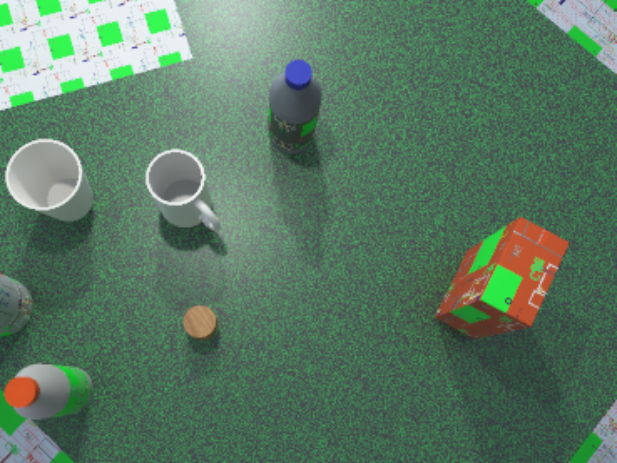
(1) Assess if the bottle seen at (49, 391) is at a larger distance from the camera than the spot at pixel (72, 159).
Solution: no
(2) Estimate depth: the box seen at (502, 281).
Solution: 63.4 cm
(3) For this image, is the camera closer to the spot at pixel (111, 9) or not, when compared with the spot at pixel (311, 86)?
Solution: no
(4) Is the spot at pixel (191, 221) or is the spot at pixel (288, 4) the farther one from the camera?
Solution: the spot at pixel (288, 4)
(5) Need depth of the spot at pixel (283, 87) from the camera.
Solution: 70.4 cm
(6) Compute the depth of the spot at pixel (208, 258) in camera coordinates.
Solution: 78.6 cm
